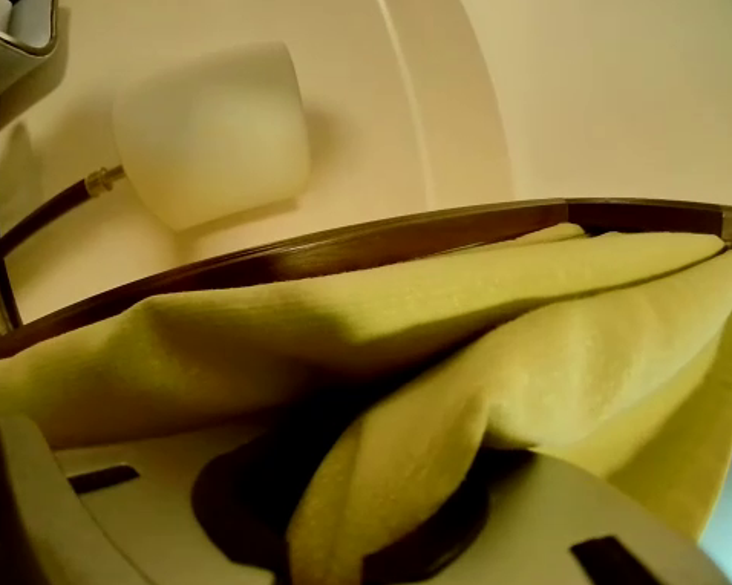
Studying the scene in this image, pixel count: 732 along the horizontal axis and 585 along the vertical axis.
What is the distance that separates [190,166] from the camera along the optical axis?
0.370m

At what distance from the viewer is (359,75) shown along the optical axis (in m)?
0.776

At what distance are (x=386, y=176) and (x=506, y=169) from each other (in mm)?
826

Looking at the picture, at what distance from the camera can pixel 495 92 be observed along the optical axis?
40.32 inches

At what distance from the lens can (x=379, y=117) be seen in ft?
2.811

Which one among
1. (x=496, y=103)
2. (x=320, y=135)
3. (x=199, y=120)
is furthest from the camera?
(x=496, y=103)

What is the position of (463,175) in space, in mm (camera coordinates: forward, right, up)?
(1066, 510, 599)

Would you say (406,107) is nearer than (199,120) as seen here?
No

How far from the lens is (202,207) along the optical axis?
1.542ft

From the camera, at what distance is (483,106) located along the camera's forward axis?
1.027 meters

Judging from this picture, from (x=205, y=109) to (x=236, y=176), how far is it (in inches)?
6.42

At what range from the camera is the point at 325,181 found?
836mm

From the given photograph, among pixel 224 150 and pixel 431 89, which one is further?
pixel 431 89

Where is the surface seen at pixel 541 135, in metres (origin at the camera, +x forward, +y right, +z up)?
(0.915, 0.952, 0.818)

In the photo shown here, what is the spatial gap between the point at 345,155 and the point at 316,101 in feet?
0.852

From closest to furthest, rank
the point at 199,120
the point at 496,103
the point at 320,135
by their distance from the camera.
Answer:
1. the point at 199,120
2. the point at 320,135
3. the point at 496,103

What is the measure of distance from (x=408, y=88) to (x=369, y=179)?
21.17 inches

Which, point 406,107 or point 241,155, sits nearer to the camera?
point 241,155

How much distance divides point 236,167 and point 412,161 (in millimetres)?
800

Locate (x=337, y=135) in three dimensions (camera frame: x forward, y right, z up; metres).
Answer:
(0.814, -0.108, 0.638)

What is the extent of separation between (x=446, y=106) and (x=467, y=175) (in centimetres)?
38.1

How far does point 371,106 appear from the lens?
83.3 centimetres

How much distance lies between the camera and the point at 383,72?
0.807 meters
